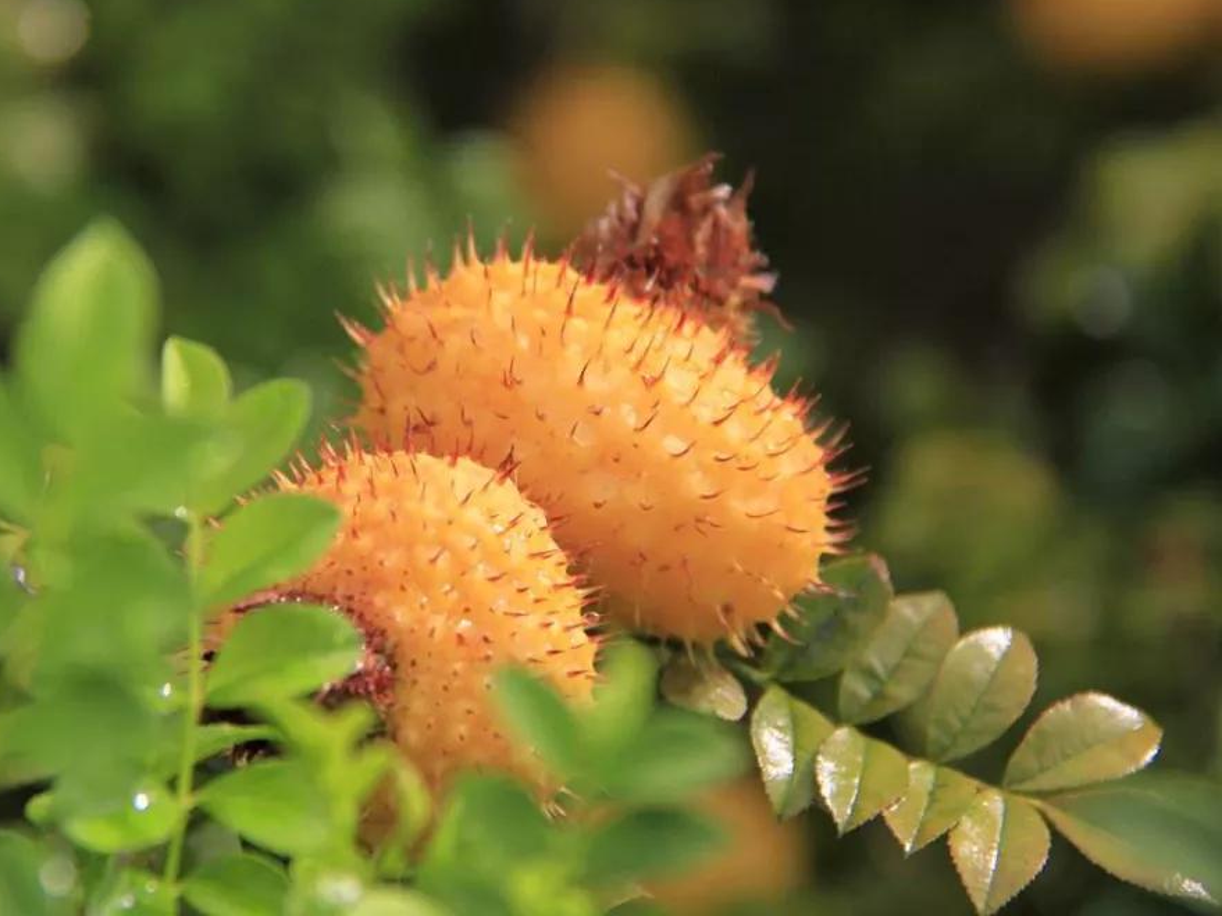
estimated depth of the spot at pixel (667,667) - 0.230 m
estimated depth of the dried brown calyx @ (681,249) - 0.240 m
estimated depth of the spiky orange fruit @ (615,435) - 0.221 m
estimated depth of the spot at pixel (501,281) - 0.231 m
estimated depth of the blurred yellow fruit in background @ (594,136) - 0.526 m
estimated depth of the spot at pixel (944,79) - 0.535 m
